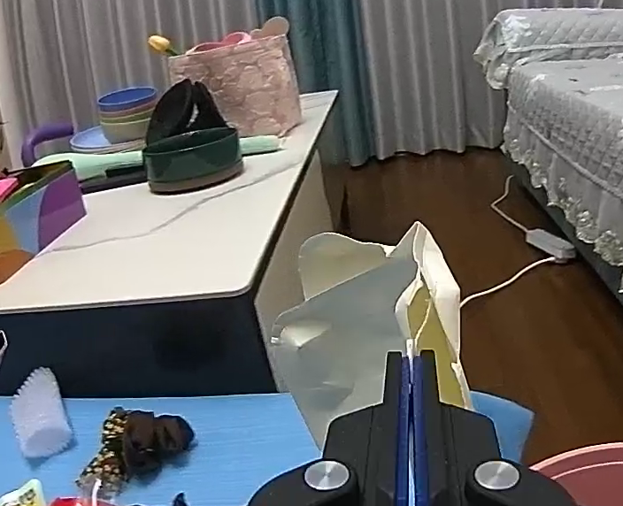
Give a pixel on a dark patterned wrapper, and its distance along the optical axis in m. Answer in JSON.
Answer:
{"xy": [140, 441], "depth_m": 0.371}

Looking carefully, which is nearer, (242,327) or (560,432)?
(242,327)

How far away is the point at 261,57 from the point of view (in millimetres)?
908

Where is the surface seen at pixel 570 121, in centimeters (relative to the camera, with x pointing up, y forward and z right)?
(27.3, 100.5, 52.6)

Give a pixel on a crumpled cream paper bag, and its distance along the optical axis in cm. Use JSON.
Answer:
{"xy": [374, 331], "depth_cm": 20.5}

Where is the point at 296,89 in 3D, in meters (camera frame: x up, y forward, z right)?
(0.306, 0.997, -0.035)

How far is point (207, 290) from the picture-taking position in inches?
16.76

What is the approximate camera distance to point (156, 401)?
0.464 m

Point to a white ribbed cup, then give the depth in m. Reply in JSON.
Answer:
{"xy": [42, 417], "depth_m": 0.409}

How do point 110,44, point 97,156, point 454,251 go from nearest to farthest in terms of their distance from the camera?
point 97,156 → point 454,251 → point 110,44

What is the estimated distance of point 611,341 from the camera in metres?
0.874

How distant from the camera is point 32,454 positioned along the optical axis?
39.5 cm

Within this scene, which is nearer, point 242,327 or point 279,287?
point 242,327

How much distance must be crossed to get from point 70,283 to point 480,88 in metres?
1.963

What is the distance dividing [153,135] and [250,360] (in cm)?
53.5

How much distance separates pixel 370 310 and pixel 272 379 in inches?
10.99

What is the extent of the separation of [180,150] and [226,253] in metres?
0.260

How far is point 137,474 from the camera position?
0.378 meters

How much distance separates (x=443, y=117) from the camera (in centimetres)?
214.6

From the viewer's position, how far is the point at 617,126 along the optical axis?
31.13 inches
